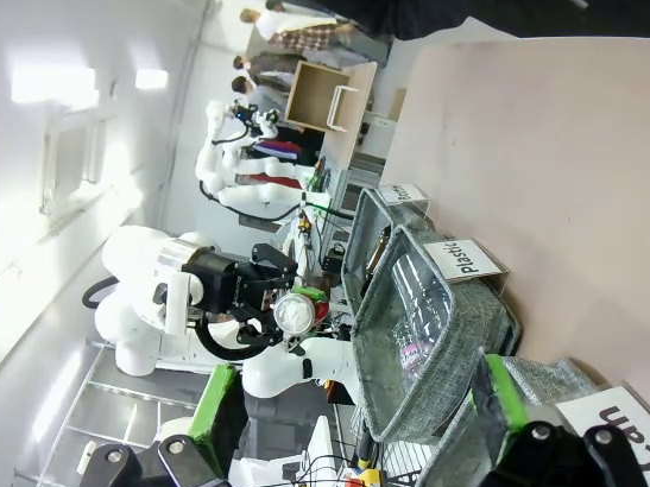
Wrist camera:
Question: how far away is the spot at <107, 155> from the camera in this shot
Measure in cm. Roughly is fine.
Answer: The depth is 349cm.

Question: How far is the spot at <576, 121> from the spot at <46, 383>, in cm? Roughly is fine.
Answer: My estimate is 355cm.

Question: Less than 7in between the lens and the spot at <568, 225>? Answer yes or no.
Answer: No

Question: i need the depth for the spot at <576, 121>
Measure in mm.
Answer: Maybe 408mm.

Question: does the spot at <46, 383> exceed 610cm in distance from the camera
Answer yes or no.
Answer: No

